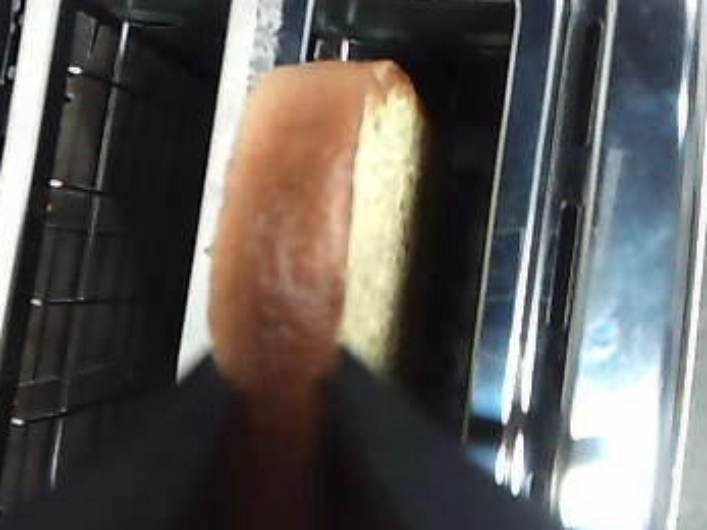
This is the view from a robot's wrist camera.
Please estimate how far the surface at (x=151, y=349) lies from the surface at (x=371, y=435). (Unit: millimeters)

160

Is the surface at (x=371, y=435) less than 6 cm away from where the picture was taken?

no

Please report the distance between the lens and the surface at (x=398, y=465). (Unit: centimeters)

9

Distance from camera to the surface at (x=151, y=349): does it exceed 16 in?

no

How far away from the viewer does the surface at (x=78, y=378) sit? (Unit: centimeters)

22

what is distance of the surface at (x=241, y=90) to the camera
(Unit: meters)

0.17

